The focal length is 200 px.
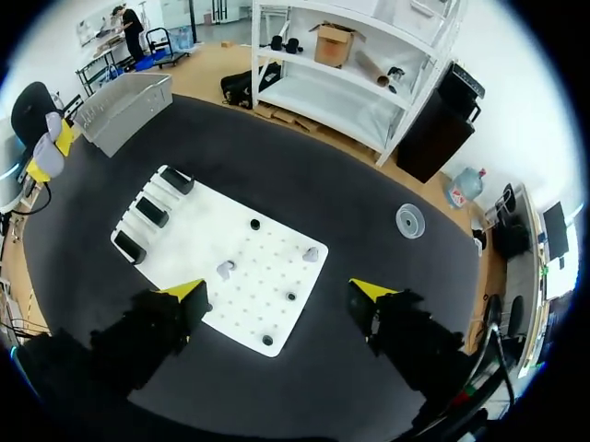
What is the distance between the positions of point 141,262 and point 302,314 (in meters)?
0.23

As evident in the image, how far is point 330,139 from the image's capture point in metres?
1.40

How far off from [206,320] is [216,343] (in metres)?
0.03

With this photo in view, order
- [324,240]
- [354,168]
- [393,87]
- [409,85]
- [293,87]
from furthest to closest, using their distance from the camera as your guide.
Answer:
[293,87] > [409,85] > [393,87] > [354,168] > [324,240]

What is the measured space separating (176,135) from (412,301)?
0.42 m

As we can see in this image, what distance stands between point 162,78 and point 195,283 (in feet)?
1.66

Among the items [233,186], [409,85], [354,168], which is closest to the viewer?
[233,186]

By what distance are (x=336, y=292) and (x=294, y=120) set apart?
1.44 meters

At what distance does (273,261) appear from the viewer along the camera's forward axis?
238mm

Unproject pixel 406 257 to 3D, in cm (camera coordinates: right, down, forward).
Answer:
(19.4, 6.7, 26.1)

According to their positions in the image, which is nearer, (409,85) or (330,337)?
(330,337)

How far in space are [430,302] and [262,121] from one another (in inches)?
17.94

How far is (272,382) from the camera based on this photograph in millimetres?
173

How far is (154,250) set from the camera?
22.3 centimetres

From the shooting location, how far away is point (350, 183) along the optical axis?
0.31m

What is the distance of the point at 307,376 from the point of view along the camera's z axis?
18.0cm

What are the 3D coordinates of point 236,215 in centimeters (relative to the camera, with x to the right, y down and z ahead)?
(-6.4, 0.1, 25.8)

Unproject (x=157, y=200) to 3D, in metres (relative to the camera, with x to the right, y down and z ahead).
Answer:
(-0.195, -0.023, 0.255)

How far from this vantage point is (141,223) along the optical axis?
236 mm

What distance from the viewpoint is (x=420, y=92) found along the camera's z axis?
733 mm

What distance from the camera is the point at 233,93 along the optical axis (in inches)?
54.22

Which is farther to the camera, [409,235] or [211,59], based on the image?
[211,59]

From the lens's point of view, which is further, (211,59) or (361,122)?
(211,59)
